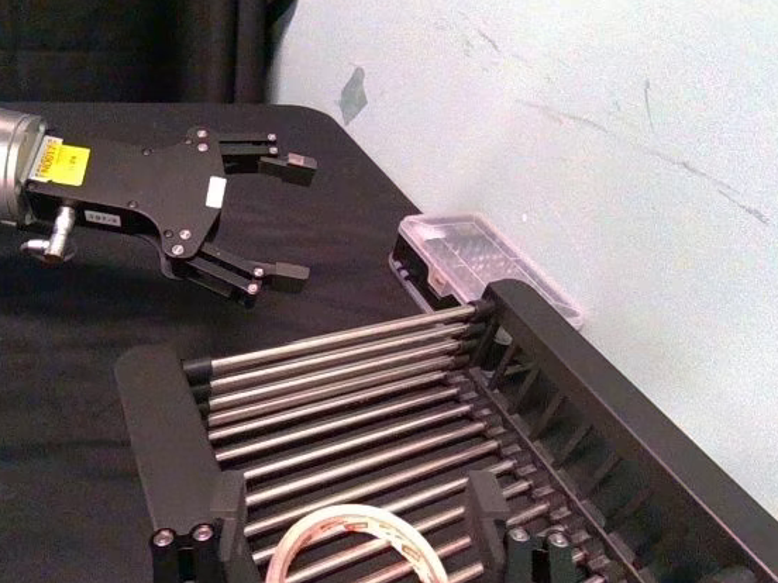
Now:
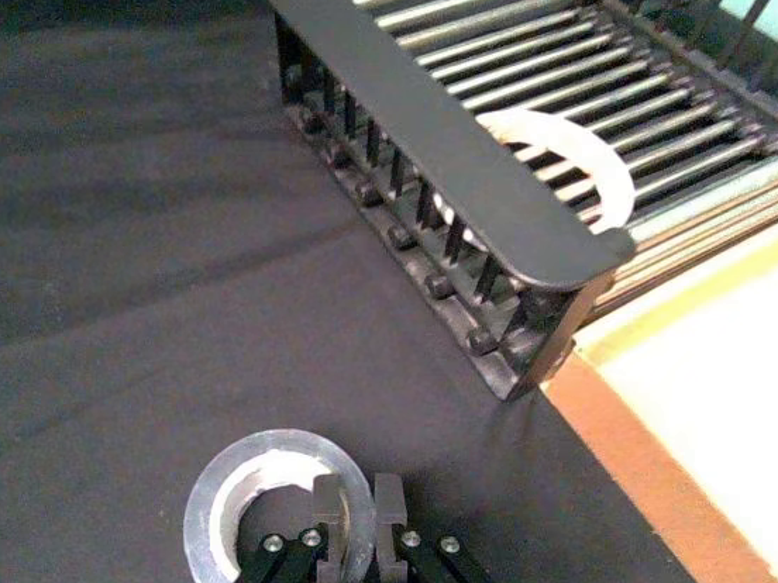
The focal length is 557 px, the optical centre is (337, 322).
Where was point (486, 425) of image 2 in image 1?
out of view
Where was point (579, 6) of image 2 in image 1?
[448, 370]
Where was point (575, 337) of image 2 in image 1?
out of view
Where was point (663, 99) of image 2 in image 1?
[506, 490]
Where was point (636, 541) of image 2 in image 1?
out of view
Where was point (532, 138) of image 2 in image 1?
[377, 531]
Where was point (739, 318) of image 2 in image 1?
out of view
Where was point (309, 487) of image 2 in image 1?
out of view
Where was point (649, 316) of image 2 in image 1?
out of view
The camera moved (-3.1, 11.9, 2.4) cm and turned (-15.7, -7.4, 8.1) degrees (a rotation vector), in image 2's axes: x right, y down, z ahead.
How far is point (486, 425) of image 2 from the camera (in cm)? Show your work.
Match in image 1: out of view, so can't triangulate
Depth ≈ 21.8 cm
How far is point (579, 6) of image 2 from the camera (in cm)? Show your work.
Match in image 1: (448, 370)
Lens distortion: small
With the camera's turn undone = (448, 370) rotated by (15.7, 7.4, -8.1) degrees = (523, 193)
Shift in y = 193 - 6 = 187 px
Pixels from centre = 193 - 322 = -129 px
Depth = (focal length * move down - pixels from centre * move ahead) / shift = (557 * 11.9 - (-129) * 2.4) / 187 = (6628.3 - (-309.6)) / 187 = 6937.9 / 187 = 37.1 cm
